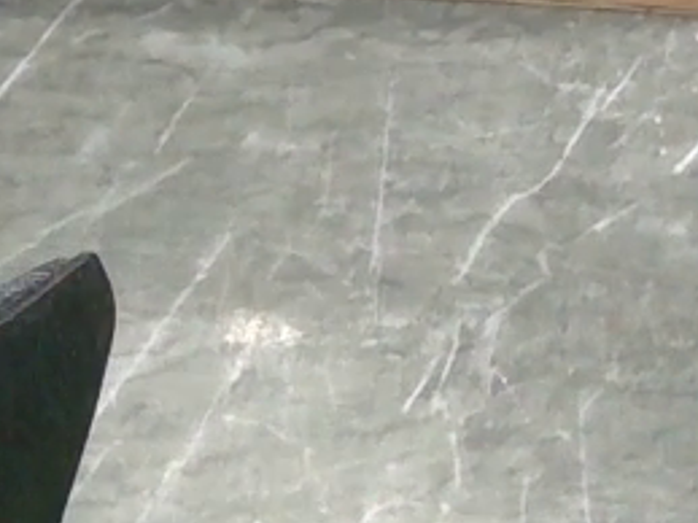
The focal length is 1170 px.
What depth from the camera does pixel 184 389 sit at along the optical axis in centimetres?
45.7

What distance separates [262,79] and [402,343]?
0.136 m

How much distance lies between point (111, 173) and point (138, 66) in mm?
53

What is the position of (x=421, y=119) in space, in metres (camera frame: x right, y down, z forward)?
(0.032, -0.061, 0.494)

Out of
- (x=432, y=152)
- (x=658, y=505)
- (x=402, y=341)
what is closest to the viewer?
(x=658, y=505)

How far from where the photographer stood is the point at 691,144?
478mm

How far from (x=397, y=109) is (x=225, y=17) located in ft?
0.302

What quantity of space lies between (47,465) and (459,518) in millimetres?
306

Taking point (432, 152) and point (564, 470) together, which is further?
point (432, 152)

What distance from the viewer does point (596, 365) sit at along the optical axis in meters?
0.444

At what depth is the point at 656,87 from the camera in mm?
490

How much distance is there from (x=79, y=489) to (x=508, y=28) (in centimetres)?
25.8

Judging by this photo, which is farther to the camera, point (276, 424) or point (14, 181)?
point (14, 181)

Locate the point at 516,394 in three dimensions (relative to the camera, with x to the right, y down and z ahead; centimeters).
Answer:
(6.4, 5.0, 44.3)

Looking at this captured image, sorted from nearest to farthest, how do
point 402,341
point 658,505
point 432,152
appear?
1. point 658,505
2. point 402,341
3. point 432,152

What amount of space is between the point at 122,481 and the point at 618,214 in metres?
0.217

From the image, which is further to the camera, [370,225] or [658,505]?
[370,225]

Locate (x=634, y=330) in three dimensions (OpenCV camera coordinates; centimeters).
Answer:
(11.2, 2.7, 44.8)

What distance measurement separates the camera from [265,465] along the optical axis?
442 millimetres

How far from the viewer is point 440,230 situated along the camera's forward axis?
18.62 inches

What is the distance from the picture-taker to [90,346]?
153 mm

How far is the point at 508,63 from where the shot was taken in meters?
0.501

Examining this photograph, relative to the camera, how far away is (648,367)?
17.41 inches
